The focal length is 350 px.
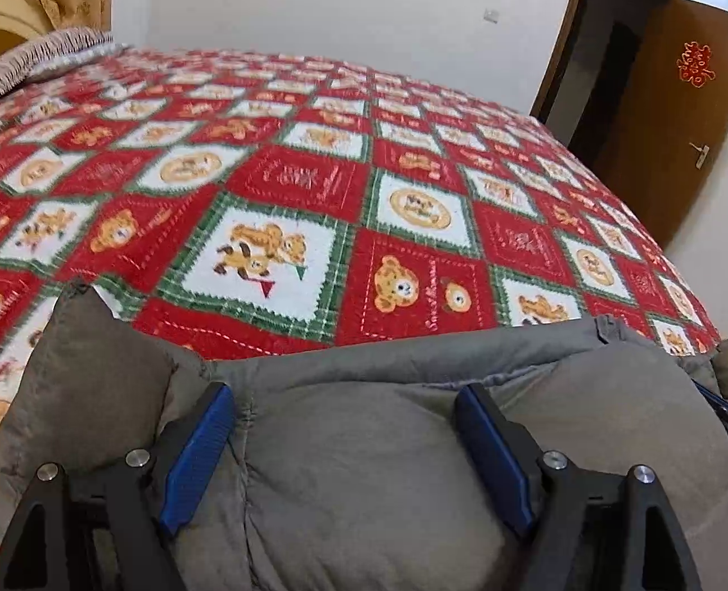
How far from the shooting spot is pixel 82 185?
0.664 ft

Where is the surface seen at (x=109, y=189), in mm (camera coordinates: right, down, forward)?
(-198, -84, 206)

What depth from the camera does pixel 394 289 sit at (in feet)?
0.659

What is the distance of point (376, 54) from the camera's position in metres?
1.466

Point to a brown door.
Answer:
(676, 105)

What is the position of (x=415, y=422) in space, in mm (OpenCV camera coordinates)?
(19, 46, 119)

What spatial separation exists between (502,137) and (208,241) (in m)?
0.539

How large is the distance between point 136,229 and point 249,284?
0.304 feet

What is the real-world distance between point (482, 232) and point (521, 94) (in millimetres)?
1941

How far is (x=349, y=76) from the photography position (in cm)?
61.7

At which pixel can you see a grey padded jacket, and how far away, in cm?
(367, 471), 10.0 cm

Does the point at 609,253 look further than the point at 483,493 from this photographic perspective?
Yes

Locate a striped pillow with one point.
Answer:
(27,62)

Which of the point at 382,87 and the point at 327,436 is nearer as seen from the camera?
the point at 327,436

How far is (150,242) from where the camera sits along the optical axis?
17.7 cm

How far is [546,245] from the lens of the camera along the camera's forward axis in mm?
289

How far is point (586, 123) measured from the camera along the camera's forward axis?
8.569ft

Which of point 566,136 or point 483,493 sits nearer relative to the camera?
point 483,493

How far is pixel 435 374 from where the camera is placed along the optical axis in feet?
0.475

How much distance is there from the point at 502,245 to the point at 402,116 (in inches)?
11.84
